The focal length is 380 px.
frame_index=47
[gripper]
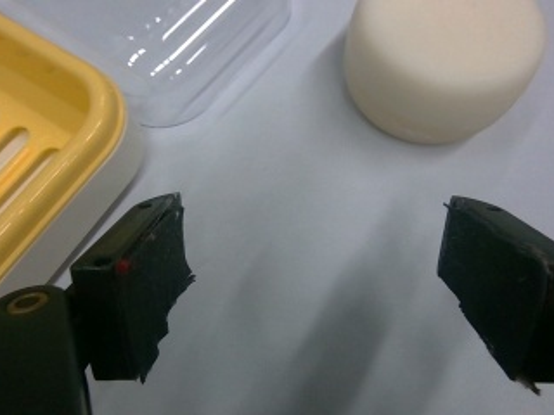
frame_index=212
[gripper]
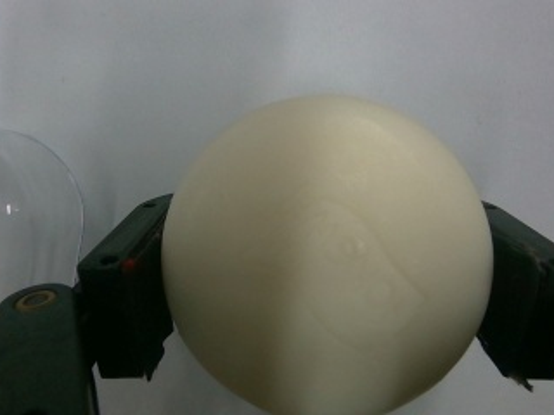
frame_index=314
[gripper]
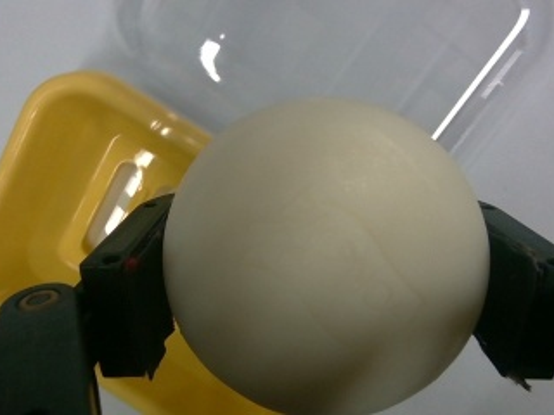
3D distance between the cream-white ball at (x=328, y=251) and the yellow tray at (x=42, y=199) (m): 0.119
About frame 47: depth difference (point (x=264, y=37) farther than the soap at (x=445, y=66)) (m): 0.053
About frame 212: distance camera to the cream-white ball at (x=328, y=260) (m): 0.062
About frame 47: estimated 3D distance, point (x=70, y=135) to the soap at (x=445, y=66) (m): 0.132
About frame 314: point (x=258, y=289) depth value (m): 0.065
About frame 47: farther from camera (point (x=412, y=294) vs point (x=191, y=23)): point (x=191, y=23)
